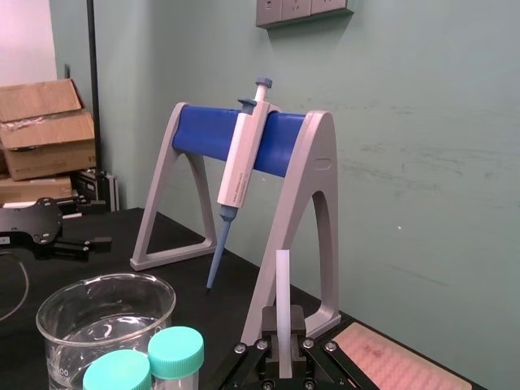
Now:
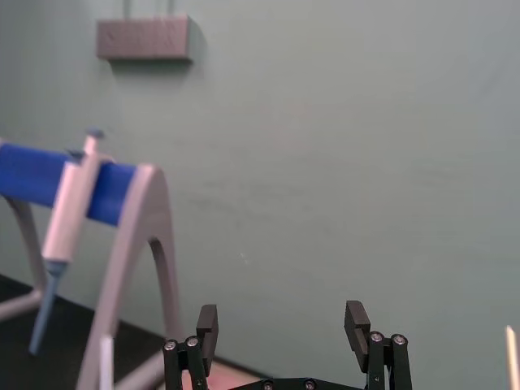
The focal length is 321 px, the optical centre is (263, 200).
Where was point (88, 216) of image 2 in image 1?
[254, 168]
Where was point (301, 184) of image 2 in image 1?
[485, 146]
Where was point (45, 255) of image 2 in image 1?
[219, 202]
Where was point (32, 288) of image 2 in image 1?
[204, 238]
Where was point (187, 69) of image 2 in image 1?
[346, 23]
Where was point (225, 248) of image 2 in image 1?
[380, 218]
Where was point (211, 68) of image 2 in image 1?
[374, 17]
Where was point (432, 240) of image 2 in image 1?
out of view
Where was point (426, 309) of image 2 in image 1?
out of view
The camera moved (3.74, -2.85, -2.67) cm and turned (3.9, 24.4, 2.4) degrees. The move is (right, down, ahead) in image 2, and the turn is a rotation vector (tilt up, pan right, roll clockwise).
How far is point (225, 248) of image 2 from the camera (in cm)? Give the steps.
In image 1: (380, 218)
Lens distortion: small
With the camera's turn undone = (380, 218) rotated by (-3.9, -24.4, -2.4) degrees = (240, 237)
Shift in x = 240 - 225 = 15 px
Pixels from centre = 240 - 263 = -23 px
Depth = (focal length * move right - pixels from centre * move ahead) / shift = (321 * 3.74 - (-23) * (-2.67)) / 15 = (1200.54 - 61.41) / 15 = 1139.13 / 15 = 75.9 cm
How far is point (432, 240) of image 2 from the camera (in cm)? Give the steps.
In image 1: out of view, so can't triangulate
Estimated depth: about 60.4 cm
